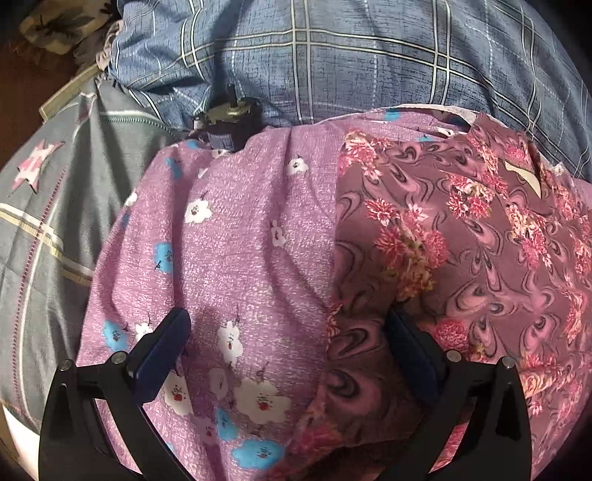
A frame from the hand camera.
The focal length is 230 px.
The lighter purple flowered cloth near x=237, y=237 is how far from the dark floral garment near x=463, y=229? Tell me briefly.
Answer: Straight line: 13.7 centimetres.
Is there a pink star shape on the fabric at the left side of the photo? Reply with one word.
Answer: Yes
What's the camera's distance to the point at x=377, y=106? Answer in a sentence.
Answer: I'd say 19.3 centimetres.
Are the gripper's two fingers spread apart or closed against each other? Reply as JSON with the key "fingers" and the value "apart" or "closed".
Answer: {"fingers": "apart"}
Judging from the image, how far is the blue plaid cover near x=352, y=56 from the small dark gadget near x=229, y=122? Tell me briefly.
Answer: Just about 14.6 centimetres.
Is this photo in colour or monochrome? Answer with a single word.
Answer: Colour
